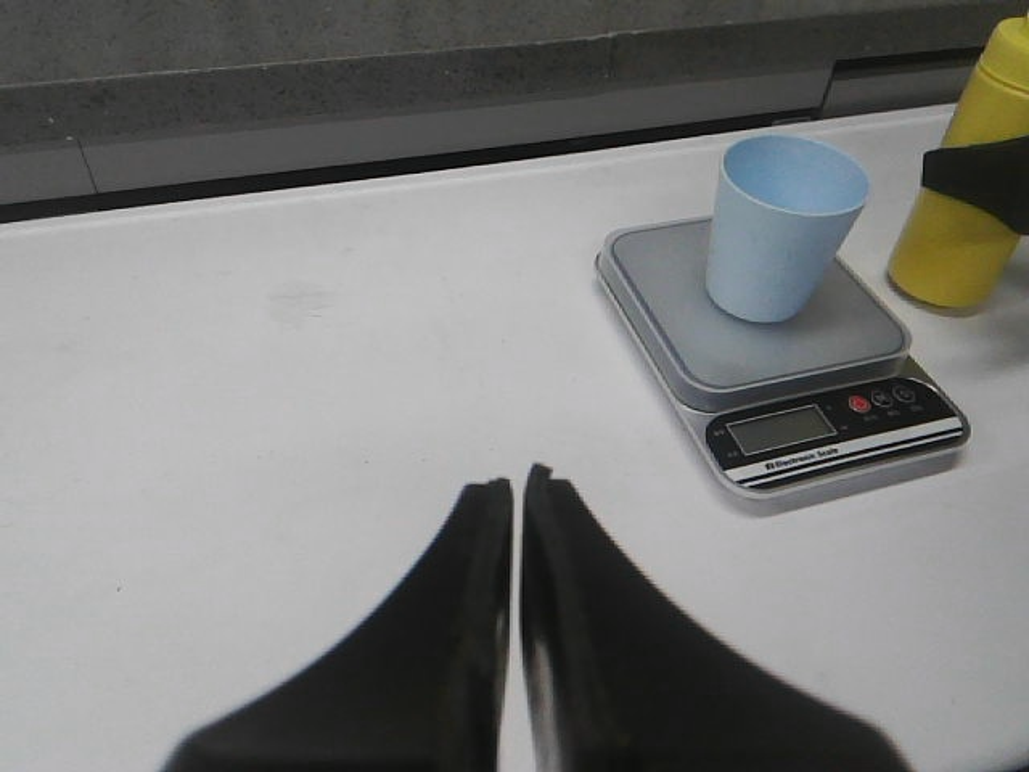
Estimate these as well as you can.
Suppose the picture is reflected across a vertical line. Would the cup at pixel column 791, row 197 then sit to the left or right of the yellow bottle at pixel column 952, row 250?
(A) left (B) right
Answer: B
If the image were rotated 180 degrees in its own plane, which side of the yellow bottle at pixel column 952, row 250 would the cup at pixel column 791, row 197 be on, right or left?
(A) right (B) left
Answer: A
